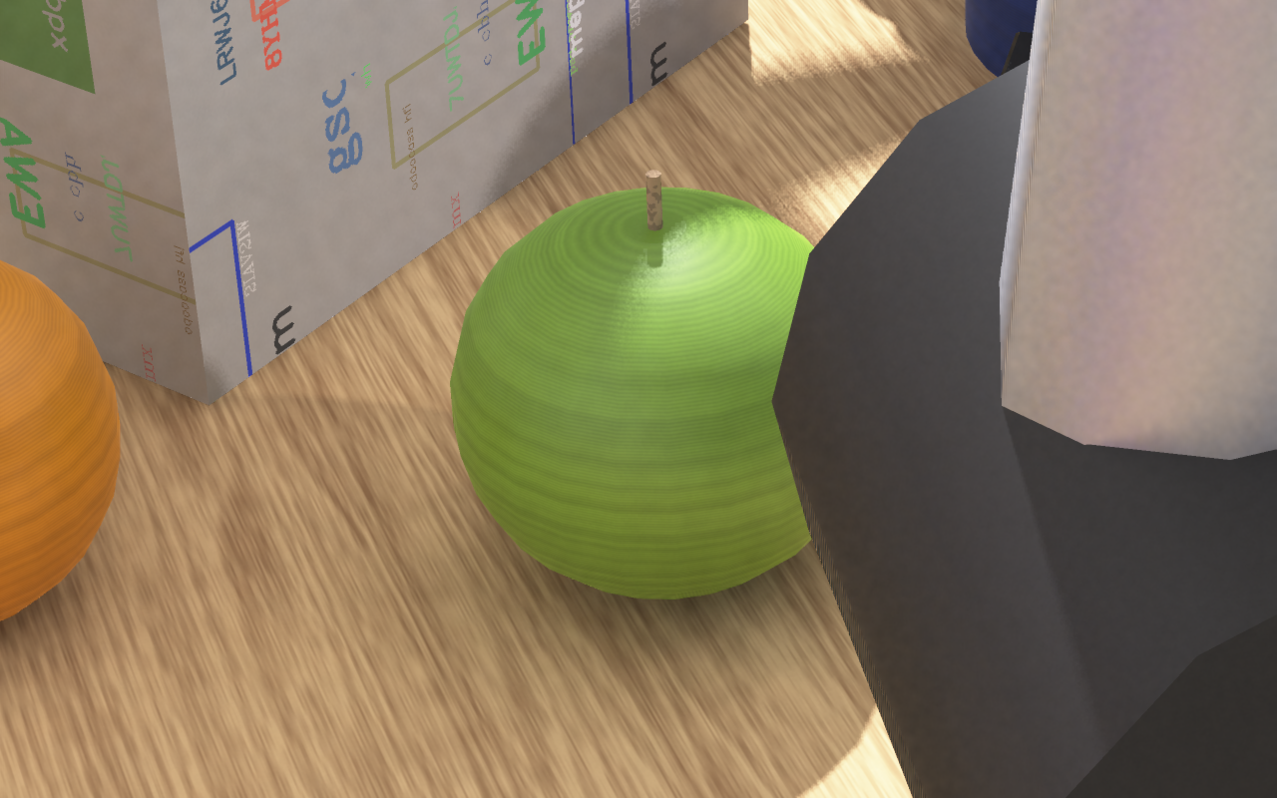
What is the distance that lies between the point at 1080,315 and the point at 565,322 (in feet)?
0.75

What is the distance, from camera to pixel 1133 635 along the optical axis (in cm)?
32.9

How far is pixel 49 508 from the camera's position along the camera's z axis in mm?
576

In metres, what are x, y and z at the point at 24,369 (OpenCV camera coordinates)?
(-0.100, -0.005, 0.573)

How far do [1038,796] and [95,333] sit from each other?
36.7cm

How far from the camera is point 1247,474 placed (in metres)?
0.34

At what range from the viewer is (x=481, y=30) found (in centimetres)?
69.0

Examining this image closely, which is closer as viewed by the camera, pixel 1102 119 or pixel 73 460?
pixel 1102 119

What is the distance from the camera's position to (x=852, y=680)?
583 mm

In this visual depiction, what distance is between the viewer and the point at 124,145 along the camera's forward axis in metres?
0.63

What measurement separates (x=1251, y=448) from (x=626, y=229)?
251 mm

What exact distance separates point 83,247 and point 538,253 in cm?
11.5

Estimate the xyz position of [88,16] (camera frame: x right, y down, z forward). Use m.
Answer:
(-0.098, -0.068, 0.621)

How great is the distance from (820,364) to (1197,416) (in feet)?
0.24

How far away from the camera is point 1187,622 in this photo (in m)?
0.32

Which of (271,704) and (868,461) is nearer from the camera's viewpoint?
(868,461)

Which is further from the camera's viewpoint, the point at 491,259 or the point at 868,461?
the point at 491,259

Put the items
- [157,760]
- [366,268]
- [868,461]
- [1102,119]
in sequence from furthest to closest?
[366,268]
[157,760]
[868,461]
[1102,119]

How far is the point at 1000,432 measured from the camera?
0.36 m

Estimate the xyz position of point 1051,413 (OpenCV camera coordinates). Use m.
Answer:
(0.042, 0.001, 0.354)

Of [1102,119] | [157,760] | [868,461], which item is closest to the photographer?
[1102,119]

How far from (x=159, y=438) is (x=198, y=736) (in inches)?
3.45

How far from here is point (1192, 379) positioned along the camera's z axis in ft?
1.10
